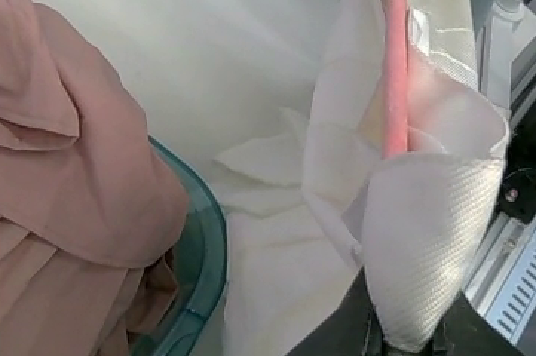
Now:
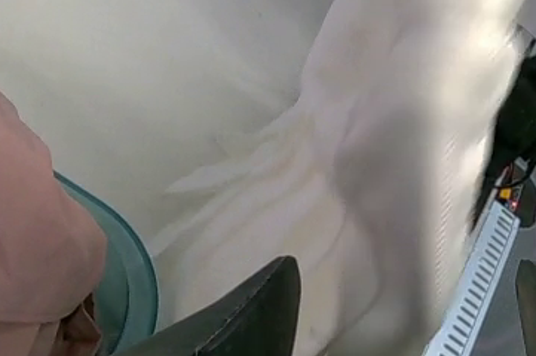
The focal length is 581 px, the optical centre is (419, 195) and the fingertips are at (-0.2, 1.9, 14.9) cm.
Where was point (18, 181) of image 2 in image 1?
[118, 141]
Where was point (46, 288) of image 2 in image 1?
[136, 238]
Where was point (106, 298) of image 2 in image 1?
[183, 253]
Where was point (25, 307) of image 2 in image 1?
[117, 253]
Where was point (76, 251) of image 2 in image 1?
[162, 208]
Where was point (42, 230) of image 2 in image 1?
[135, 186]
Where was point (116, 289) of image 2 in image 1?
[193, 246]
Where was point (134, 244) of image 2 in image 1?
[211, 205]
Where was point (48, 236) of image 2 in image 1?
[140, 192]
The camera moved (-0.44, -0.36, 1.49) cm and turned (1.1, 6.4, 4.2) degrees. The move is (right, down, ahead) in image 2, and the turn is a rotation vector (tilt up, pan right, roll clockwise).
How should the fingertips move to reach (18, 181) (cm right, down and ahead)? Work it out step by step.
Match in image 1: (118, 141)
Lens distortion: too large to triangulate
Depth by eye ≈ 26.7 cm
Right of the camera ≈ -18.7 cm
Down from the camera ≈ -0.6 cm
From the fingertips = (right, down, depth) − fingertips = (-18.7, -0.6, 26.7) − (-0.2, 1.9, 14.9) = (-18.5, -2.5, 11.8) cm
Would closing now pinch that exact spot? no
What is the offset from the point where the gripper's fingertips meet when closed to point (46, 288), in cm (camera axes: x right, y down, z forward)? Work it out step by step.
Match in image 1: (136, 238)
Lens distortion: small
With the camera's turn undone = (136, 238) rotated by (-1.1, -6.4, -4.2) degrees = (55, 277)
Disparity in y = 277 − 288 = -11 px
Pixels from centre = 277 − 195 = 82 px
Depth = (focal length × move down − pixels from centre × move ahead) ÷ disparity = (581 × (-0.36) − 82 × 1.49) ÷ (-11) = (-209.16 − 122.18) ÷ (-11) = -331.34 ÷ (-11) = 30.1 cm
Right of the camera ≈ -19.6 cm
Down from the camera ≈ 4.9 cm
From the fingertips = (right, down, depth) − fingertips = (-19.6, 4.9, 30.1) − (-0.2, 1.9, 14.9) = (-19.4, 3.0, 15.2) cm
Would closing now pinch that exact spot? no
